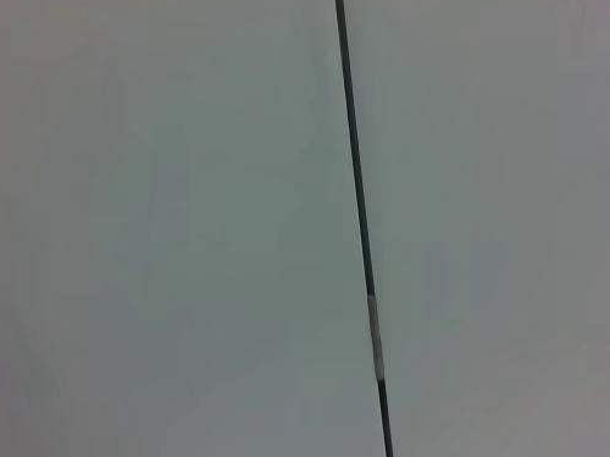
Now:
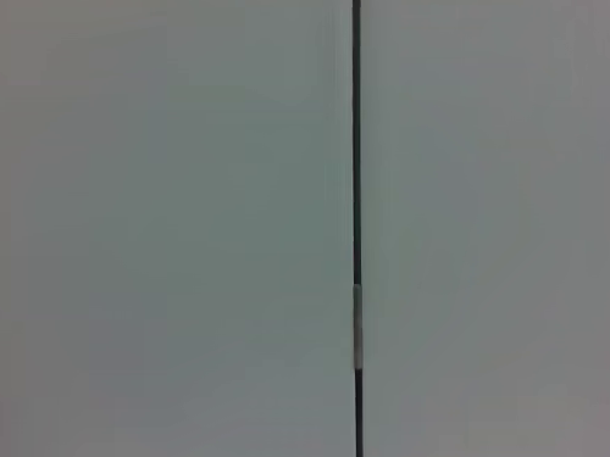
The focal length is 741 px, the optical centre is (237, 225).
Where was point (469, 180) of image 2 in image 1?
[470, 182]
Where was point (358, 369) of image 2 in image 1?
[380, 380]
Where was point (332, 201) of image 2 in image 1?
[338, 215]
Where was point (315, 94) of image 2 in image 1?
[311, 112]
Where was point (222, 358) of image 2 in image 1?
[245, 379]
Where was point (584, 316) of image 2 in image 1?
[599, 304]
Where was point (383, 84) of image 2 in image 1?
[376, 96]
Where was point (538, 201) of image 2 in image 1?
[541, 196]
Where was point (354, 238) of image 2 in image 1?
[363, 249]
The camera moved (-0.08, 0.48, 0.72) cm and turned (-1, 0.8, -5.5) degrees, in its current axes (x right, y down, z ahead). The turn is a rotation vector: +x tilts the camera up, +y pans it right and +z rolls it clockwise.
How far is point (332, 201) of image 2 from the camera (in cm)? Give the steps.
Match in image 1: (338, 215)
Lens distortion: small
Corrected for the turn = (338, 215) rotated by (1, -0.8, 5.5) degrees = (329, 211)
Disparity in y = 211 - 201 = 10 px
Pixels from centre = 211 - 225 = -14 px
Depth = (focal length · move down - pixels from centre · move ahead) / disparity = (741 · 0.48 - (-14) · 0.72) / 10 = (355.68 - (-10.08)) / 10 = 365.76 / 10 = 36.6 cm
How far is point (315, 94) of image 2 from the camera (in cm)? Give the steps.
Match in image 1: (311, 112)
Lens distortion: small
Corrected for the turn = (311, 112) rotated by (1, -0.8, 5.5) degrees = (312, 106)
Disparity in y = 106 - 94 = 12 px
Pixels from centre = 106 - 225 = -119 px
Depth = (focal length · move down - pixels from centre · move ahead) / disparity = (741 · 0.48 - (-119) · 0.72) / 12 = (355.68 - (-85.68)) / 12 = 441.36 / 12 = 36.8 cm
